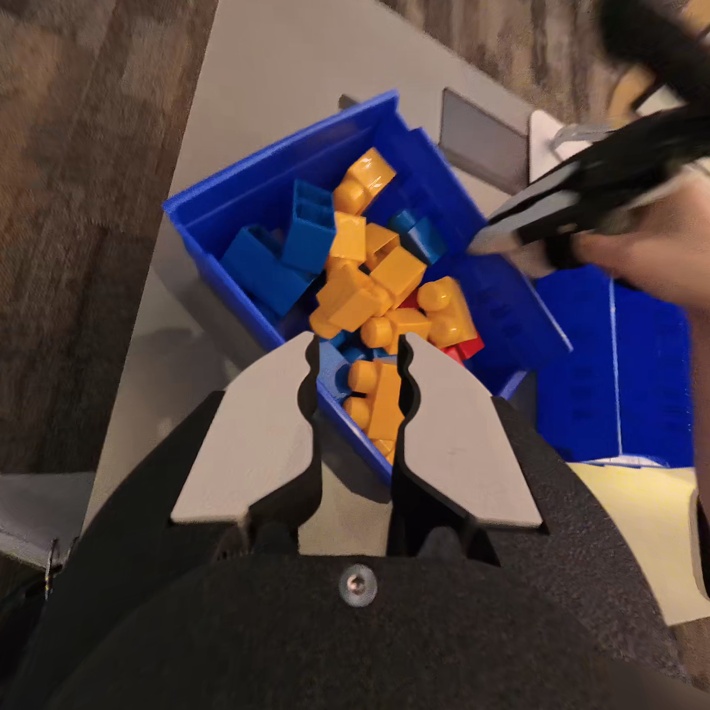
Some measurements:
Which is the more distant of the spot at pixel x=194, y=233 and the spot at pixel x=17, y=93? -> Ranking the spot at pixel x=194, y=233 and the spot at pixel x=17, y=93 by depth, the farther comes out as the spot at pixel x=17, y=93.
What depth does the camera see the spot at pixel x=71, y=588 at, in millimetres? -> The depth of the spot at pixel x=71, y=588 is 52 mm.
how much deeper in the frame is the spot at pixel x=65, y=169 than the spot at pixel x=316, y=51
Answer in millimetres. -> Relative to the spot at pixel x=316, y=51, the spot at pixel x=65, y=169 is further back by 511 mm.
Is the spot at pixel x=517, y=397 less than 700 mm away from where the picture was taken? -> Yes.
If I drew a straight line from the spot at pixel x=65, y=169 to the spot at pixel x=17, y=93, how long would it be, in millimetres? -> The actual distance between the spot at pixel x=65, y=169 and the spot at pixel x=17, y=93 is close to 214 mm.
